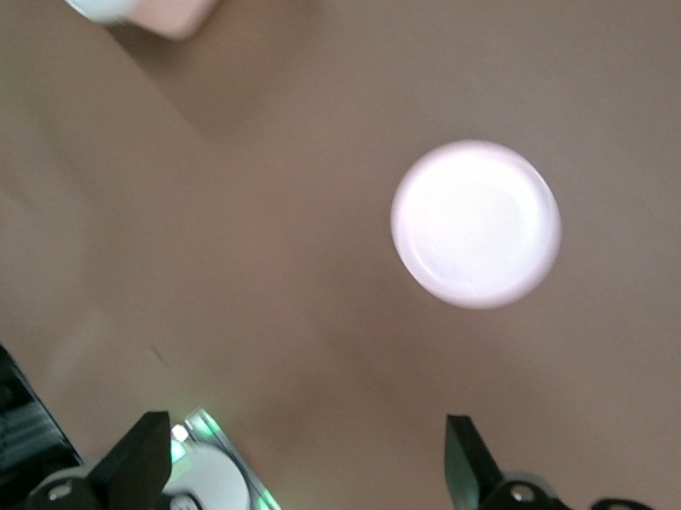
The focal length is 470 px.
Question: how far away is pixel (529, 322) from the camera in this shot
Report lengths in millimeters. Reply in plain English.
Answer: Seen from the camera, pixel (529, 322) lies at a depth of 547 millimetres.

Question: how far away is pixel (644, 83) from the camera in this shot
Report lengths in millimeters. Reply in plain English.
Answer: Seen from the camera, pixel (644, 83) lies at a depth of 493 millimetres.

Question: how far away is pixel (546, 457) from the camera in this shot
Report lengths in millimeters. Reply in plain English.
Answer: Seen from the camera, pixel (546, 457) lies at a depth of 551 millimetres.

